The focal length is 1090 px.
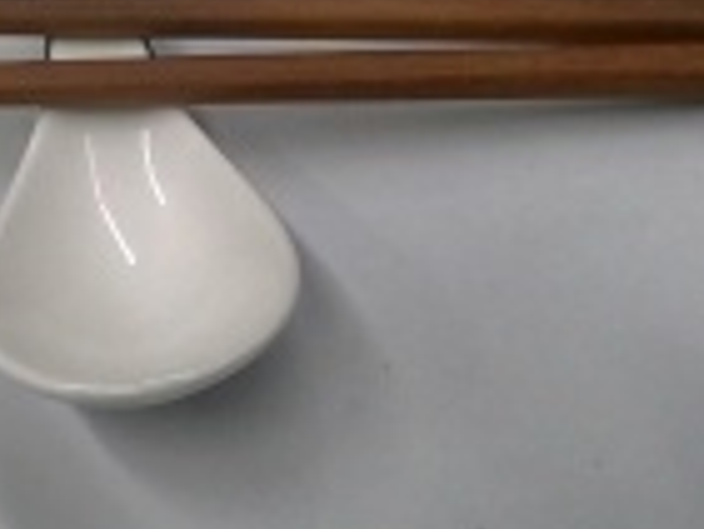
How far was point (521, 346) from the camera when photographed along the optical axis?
0.149 meters

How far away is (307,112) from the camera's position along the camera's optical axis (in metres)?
0.177

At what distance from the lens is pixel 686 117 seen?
17.4cm

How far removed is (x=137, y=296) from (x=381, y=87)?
0.050 metres

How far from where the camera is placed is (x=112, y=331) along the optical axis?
13.5 cm

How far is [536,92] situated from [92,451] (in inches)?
3.28

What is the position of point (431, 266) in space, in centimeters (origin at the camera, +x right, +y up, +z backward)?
(1.1, 0.0, -15.7)

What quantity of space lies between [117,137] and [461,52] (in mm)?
53

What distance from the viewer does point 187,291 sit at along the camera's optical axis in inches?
5.49

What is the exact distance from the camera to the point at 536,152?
0.557 feet

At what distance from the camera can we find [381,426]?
0.464ft

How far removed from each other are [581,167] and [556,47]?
1.8cm

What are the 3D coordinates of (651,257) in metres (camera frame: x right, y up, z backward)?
(0.040, 0.001, -0.158)

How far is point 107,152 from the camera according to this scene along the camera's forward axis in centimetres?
15.7

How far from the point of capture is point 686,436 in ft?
0.460

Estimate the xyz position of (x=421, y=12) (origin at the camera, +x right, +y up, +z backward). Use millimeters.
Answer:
(10, 38, -168)

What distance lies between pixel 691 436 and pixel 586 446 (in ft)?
0.041

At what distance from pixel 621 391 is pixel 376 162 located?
5.1 cm
